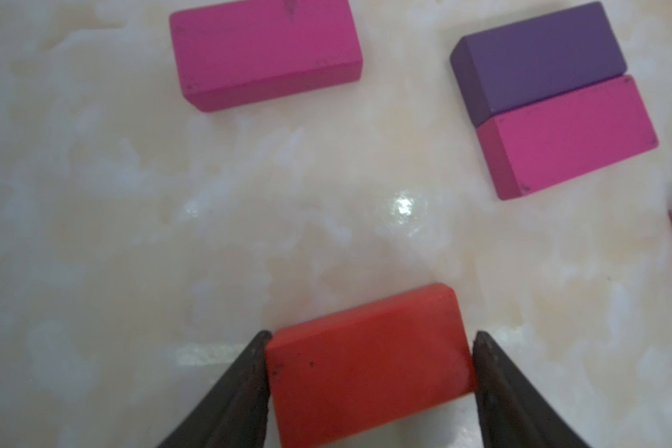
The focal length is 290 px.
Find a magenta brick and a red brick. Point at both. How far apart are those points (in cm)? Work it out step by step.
Magenta brick: pixel (265, 46), depth ≈ 9.7 cm
Red brick: pixel (368, 363), depth ≈ 8.5 cm
Gap across the image ≈ 9.8 cm
Depth gap = 9.7 - 8.5 = 1.2 cm
Total distance = √(gap across the image² + depth gap²) = √(9.8² + 1.2²) = 9.9 cm
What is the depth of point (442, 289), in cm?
9.2
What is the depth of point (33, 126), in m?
0.10
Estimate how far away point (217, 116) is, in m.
0.11
